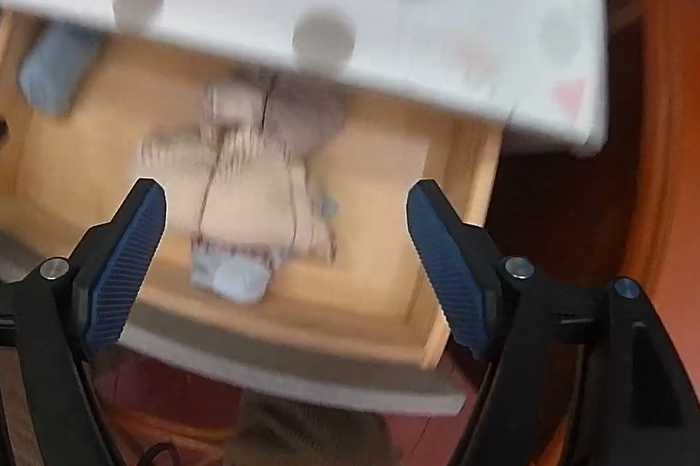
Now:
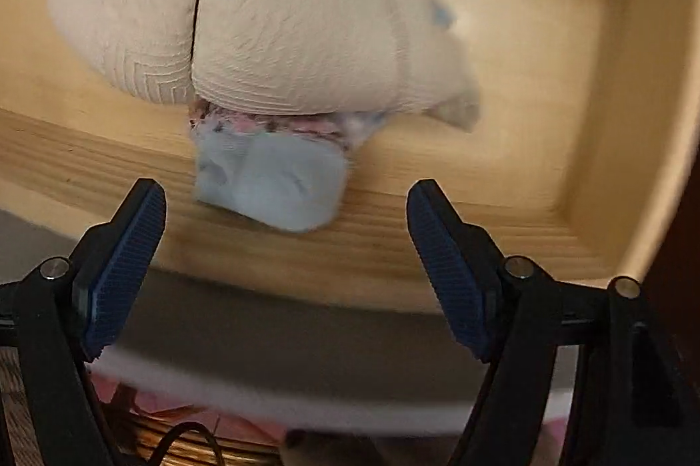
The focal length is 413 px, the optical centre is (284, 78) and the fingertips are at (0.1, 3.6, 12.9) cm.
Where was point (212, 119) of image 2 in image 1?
[206, 244]
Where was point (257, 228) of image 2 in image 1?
[221, 299]
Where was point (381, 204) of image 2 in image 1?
[289, 301]
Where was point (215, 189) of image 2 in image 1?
[202, 278]
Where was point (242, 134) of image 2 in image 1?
[219, 253]
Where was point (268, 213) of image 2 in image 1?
[227, 293]
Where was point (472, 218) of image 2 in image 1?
[335, 314]
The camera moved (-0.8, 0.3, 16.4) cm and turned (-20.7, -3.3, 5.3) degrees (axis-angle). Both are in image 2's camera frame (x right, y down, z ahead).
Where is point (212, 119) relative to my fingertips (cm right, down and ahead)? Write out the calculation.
In image 1: (206, 244)
Lens distortion: too large to triangulate
Depth ≈ 14.5 cm
Right of the camera = (x − centre x) × depth ÷ focal length = (212 − 284) × 14.5 ÷ 413 = -2.5 cm
Down from the camera = (y − centre y) × depth ÷ focal length = (119 − 78) × 14.5 ÷ 413 = 1.4 cm
From the fingertips = (right, down, depth) − fingertips = (-2.5, 1.4, 14.5) − (0.1, 3.6, 12.9) = (-2.6, -2.2, 1.6) cm
Would closing now pinch that exact spot? no
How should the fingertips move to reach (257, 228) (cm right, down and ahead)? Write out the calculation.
In image 1: (221, 299)
Lens distortion: too large to triangulate
Depth ≈ 14.9 cm
Right of the camera ≈ -1.0 cm
Down from the camera ≈ 5.7 cm
From the fingertips = (right, down, depth) − fingertips = (-1.0, 5.7, 14.9) − (0.1, 3.6, 12.9) = (-1.1, 2.1, 2.0) cm
Would closing now pinch that exact spot? no
